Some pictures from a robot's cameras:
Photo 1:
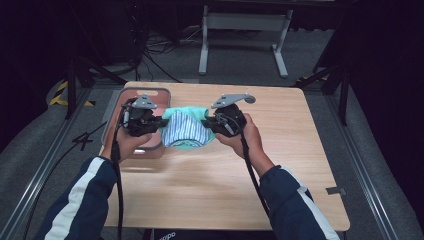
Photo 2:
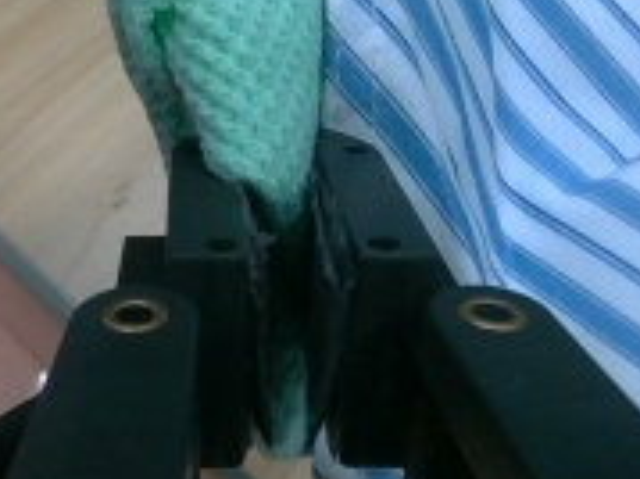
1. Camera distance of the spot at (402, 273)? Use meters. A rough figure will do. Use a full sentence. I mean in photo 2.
The distance from the camera to the spot at (402, 273) is 0.08 metres.
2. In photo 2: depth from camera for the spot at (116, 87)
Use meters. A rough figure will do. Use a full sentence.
The camera is separated from the spot at (116, 87) by 0.32 metres.
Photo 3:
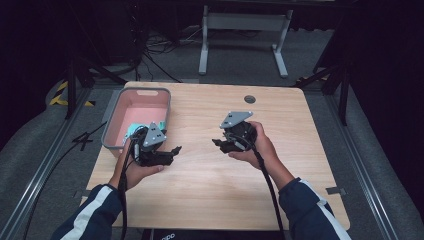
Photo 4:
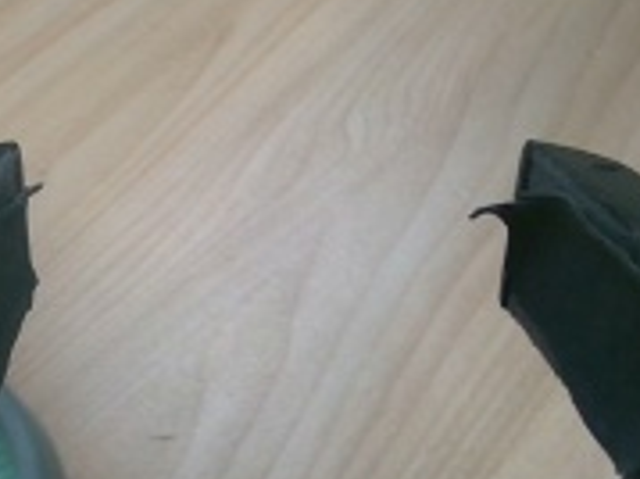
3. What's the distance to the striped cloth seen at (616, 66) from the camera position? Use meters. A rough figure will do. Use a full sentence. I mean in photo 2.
The camera's distance to the striped cloth seen at (616, 66) comes out to 0.13 metres.
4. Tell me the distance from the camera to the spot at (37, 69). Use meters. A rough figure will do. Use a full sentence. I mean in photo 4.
The distance from the camera to the spot at (37, 69) is 0.31 metres.
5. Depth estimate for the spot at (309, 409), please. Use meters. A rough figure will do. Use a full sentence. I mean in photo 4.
Relative to the camera, the spot at (309, 409) sits at a depth of 0.23 metres.
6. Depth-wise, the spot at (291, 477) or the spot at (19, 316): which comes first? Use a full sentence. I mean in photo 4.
Depth-wise, of the spot at (291, 477) and the spot at (19, 316), the nearer is the spot at (19, 316).
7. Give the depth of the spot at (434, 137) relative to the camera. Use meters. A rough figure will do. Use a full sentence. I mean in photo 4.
The spot at (434, 137) has a depth from the camera of 0.28 metres.
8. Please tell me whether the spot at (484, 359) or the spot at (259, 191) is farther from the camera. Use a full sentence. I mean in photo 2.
Of the spot at (484, 359) and the spot at (259, 191), the one farther from the camera is the spot at (259, 191).
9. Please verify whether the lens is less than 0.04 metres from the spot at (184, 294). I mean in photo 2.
no
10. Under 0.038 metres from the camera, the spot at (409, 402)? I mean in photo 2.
no
